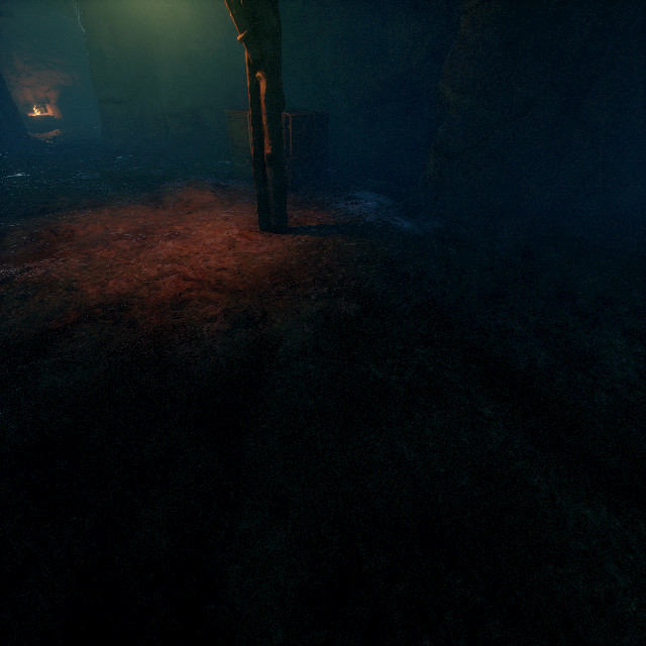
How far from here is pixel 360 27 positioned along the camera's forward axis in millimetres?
9492

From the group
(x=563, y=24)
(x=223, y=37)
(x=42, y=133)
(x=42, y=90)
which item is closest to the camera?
(x=563, y=24)

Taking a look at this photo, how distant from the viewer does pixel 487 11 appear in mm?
5547

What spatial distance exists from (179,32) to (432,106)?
28.4 ft

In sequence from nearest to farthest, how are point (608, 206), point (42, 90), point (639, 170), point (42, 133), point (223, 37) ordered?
point (608, 206)
point (639, 170)
point (223, 37)
point (42, 133)
point (42, 90)

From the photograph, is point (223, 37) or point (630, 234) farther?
point (223, 37)

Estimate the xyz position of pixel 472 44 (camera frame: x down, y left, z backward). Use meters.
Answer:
(-5.11, -2.75, -5.93)

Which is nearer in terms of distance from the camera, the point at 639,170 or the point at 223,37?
the point at 639,170

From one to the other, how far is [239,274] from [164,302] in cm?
114

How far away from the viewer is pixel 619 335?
3.79 m

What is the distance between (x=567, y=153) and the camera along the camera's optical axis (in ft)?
24.2

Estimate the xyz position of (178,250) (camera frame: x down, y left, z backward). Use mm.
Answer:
(-1194, 2396, -5344)

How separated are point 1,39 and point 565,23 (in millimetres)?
23504

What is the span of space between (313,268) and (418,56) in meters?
7.09

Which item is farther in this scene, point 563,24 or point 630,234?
point 630,234

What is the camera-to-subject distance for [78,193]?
24.7ft

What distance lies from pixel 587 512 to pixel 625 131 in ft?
32.5

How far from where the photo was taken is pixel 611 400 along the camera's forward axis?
3053mm

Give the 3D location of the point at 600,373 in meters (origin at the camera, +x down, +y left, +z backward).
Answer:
(0.53, -2.87, -3.35)

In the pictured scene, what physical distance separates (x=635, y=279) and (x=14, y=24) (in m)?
25.6

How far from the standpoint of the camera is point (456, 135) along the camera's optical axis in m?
6.67

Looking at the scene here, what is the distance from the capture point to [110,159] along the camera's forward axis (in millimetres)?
10961

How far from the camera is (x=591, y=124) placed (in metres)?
7.03
